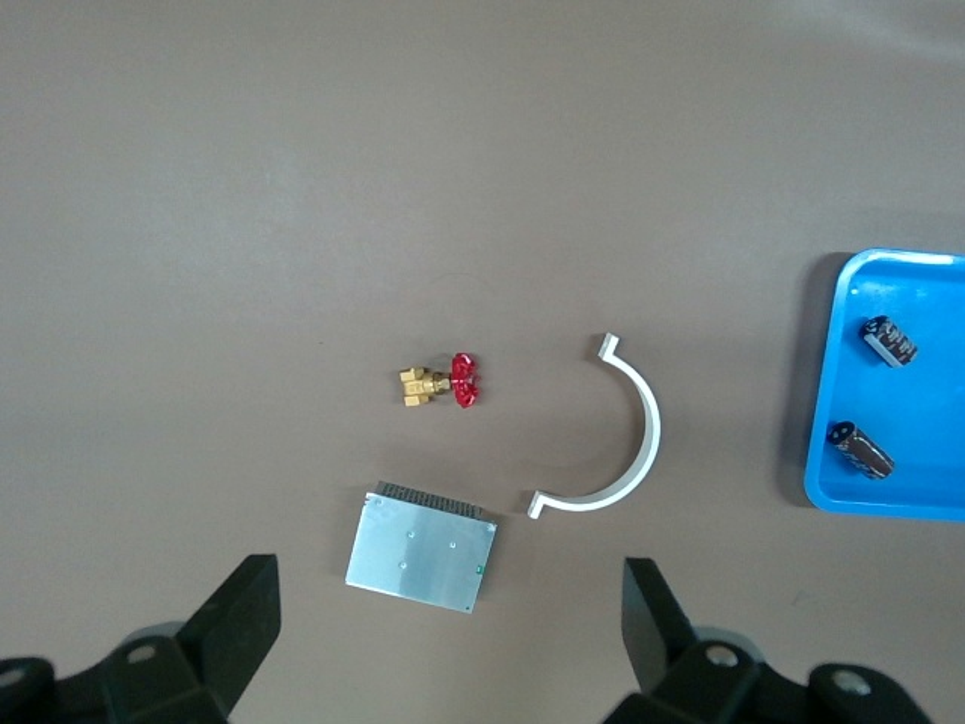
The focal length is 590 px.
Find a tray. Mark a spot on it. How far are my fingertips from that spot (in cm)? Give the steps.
Where the fingertips would meet: at (450, 589), depth ≈ 16.4 cm
Tray: at (909, 408), depth ≈ 60.1 cm
Forward = object depth − fingertip depth = 60.1 − 16.4 = 43.7 cm
Right of the fingertips ≈ 44.9 cm
Down from the fingertips ≈ -2.1 cm
Total distance = √(forward² + right² + down²) = √(43.7² + 44.9² + (-2.1)²) = 62.7 cm
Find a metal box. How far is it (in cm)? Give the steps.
Location: (424, 543)
Edges: (357, 531), (486, 563)
Size in the image = √((486 − 357)² + (563 − 531)²) = 133 px
Physical size ≈ 13.0 cm
Depth = focal length × physical size ÷ size in the image = 590 × 13.0 ÷ 133 = 57.7 cm
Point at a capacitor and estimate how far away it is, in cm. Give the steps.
Location: (846, 436)
Edges: (834, 425), (887, 475)
Size in the image = √((887 − 834)² + (475 − 425)²) = 73 px
Physical size ≈ 7.0 cm
Depth = focal length × physical size ÷ size in the image = 590 × 7.0 ÷ 73 = 56.6 cm
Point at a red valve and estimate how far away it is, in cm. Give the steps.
Location: (463, 377)
Edges: (461, 353), (466, 405)
Size in the image = √((466 − 461)² + (405 − 353)²) = 52 px
Physical size ≈ 4.9 cm
Depth = focal length × physical size ÷ size in the image = 590 × 4.9 ÷ 52 = 55.6 cm
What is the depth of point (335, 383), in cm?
58.4
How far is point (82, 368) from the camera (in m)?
0.57
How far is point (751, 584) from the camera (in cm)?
62.7
